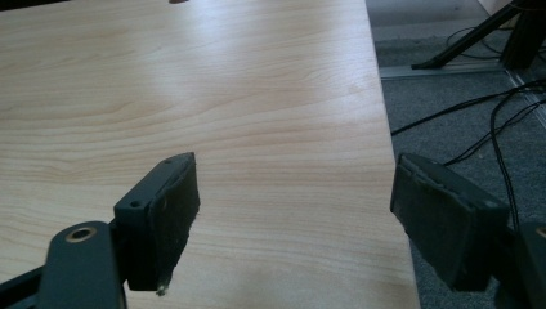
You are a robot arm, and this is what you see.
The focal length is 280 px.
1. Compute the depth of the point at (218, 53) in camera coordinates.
about 10.6 inches
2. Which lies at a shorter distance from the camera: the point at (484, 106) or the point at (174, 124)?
the point at (174, 124)
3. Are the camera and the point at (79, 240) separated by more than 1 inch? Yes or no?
yes
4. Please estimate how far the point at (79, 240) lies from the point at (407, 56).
about 64.4 inches
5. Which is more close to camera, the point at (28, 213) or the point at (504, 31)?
the point at (28, 213)
